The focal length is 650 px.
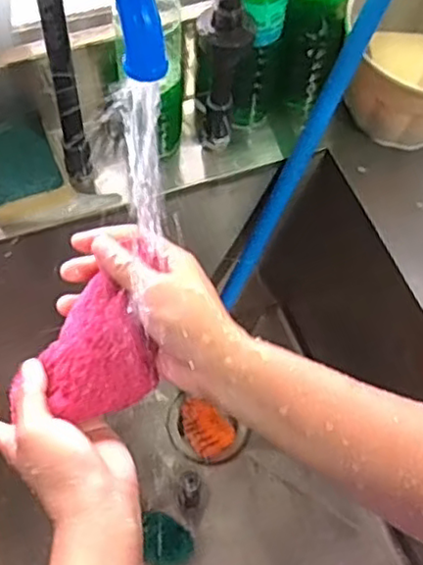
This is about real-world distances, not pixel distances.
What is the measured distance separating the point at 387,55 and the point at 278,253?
0.35 meters

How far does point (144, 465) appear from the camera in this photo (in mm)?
889

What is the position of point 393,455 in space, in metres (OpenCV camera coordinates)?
(0.102, 0.097, 0.363)

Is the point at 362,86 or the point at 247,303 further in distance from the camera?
the point at 247,303

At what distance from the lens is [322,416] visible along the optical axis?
37.8 centimetres

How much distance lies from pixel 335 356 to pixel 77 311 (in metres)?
0.60

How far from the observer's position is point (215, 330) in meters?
0.40

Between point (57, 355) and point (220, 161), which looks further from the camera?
point (220, 161)

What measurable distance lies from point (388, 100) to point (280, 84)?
138mm

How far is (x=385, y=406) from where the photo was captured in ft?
1.24

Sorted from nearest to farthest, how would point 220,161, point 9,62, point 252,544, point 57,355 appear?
point 57,355, point 9,62, point 220,161, point 252,544

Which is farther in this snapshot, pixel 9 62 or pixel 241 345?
pixel 9 62

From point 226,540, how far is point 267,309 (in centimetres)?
34.8

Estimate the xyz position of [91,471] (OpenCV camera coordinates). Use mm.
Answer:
(-72, 113, 380)

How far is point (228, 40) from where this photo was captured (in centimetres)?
57.7

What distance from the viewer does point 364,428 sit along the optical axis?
1.218 feet

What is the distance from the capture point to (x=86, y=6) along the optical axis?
0.79 m

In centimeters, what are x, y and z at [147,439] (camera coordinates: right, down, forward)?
(-9.1, 22.2, 90.0)

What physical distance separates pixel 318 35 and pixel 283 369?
1.291 ft

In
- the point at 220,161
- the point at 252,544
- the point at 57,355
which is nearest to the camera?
the point at 57,355

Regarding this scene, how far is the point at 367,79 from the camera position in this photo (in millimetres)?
634

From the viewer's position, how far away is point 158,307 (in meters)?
0.40

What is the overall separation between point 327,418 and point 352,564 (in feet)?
1.73
